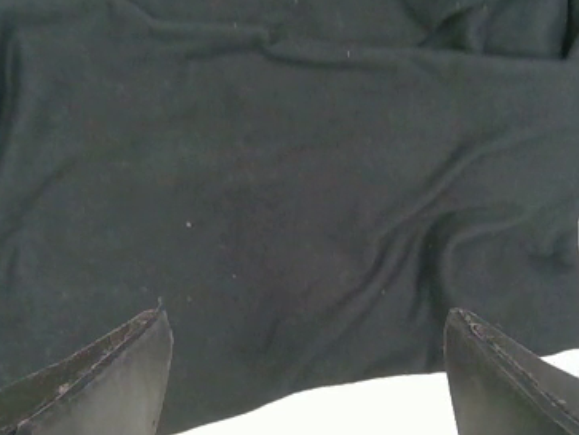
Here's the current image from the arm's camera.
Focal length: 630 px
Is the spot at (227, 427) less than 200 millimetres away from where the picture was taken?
nope
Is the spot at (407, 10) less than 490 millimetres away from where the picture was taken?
yep
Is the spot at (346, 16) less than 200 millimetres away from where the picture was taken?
nope
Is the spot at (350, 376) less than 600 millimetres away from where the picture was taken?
yep
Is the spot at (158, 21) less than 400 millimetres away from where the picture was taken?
yep
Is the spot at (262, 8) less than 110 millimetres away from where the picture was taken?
nope
